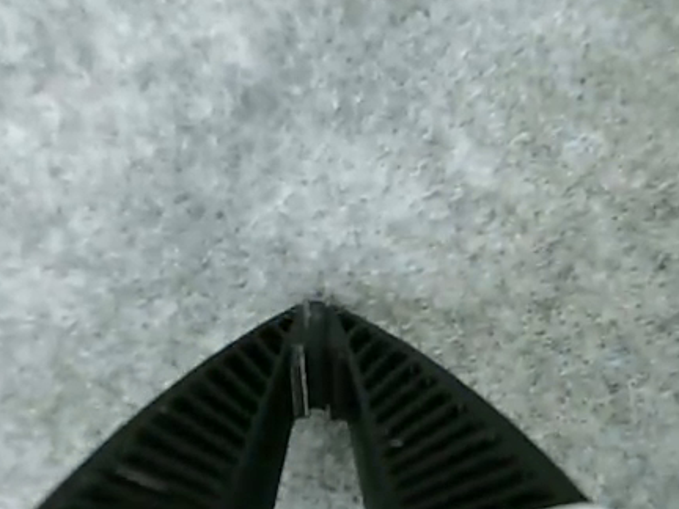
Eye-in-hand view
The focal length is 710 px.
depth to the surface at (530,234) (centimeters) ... 12.0
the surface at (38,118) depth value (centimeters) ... 10.4
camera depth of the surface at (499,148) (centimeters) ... 11.4
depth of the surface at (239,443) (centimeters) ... 9.7
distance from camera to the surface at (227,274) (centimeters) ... 11.5
